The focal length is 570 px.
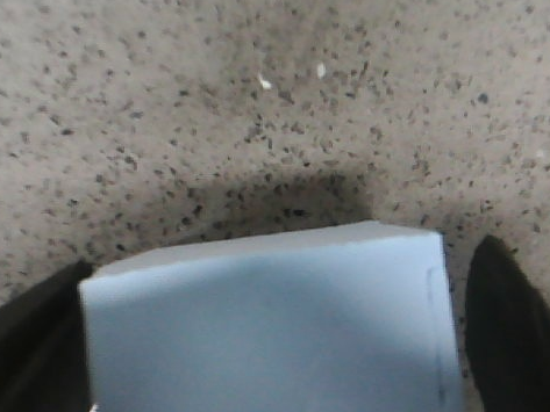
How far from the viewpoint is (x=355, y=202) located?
0.500 feet

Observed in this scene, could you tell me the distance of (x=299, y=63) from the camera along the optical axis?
6.03 inches

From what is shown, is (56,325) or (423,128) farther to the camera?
(423,128)

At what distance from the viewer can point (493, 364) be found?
0.330 ft

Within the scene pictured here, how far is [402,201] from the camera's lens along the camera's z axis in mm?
153

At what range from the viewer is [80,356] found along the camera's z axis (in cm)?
9.5

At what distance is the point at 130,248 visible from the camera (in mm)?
151

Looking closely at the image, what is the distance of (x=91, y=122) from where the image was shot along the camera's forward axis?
15.2cm

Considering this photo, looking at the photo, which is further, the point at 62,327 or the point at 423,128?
the point at 423,128

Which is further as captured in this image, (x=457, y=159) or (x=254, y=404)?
(x=457, y=159)

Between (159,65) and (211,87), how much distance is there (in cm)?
1.5

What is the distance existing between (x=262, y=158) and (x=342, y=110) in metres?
0.025

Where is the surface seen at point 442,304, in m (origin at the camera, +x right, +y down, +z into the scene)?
(0.027, 0.016, 0.093)

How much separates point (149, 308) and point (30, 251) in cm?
7.2

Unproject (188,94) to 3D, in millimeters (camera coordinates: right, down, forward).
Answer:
(-23, -30, 152)

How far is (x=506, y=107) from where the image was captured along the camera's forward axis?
6.05 inches

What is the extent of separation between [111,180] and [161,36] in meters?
0.041

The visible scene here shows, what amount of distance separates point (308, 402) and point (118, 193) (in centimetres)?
8.2

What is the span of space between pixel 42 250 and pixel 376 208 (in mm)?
87

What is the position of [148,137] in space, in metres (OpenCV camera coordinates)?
(-0.033, -0.018, 0.152)

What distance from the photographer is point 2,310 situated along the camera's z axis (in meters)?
0.083
